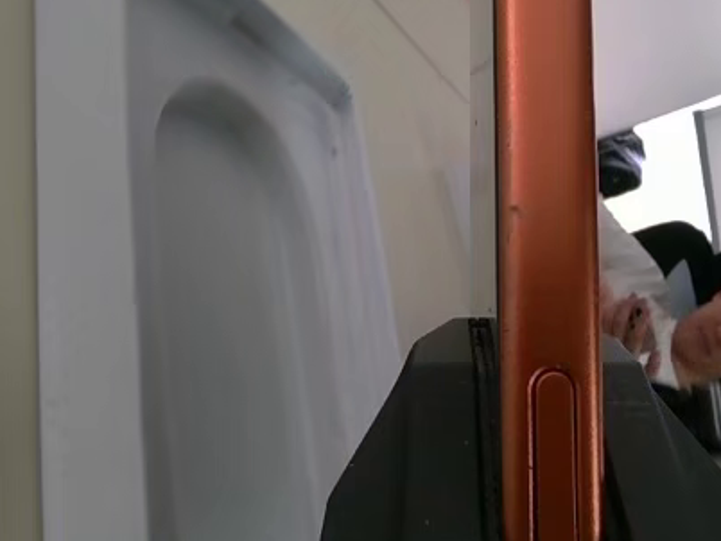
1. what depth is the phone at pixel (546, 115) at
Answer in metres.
0.064 metres
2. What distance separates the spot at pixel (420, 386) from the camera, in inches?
3.0 inches
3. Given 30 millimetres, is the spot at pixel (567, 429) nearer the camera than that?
No
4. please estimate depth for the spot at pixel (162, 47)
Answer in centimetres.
16.7 centimetres
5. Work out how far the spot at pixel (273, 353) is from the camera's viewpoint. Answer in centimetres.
17.5 centimetres
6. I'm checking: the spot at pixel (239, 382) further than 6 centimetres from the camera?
Yes
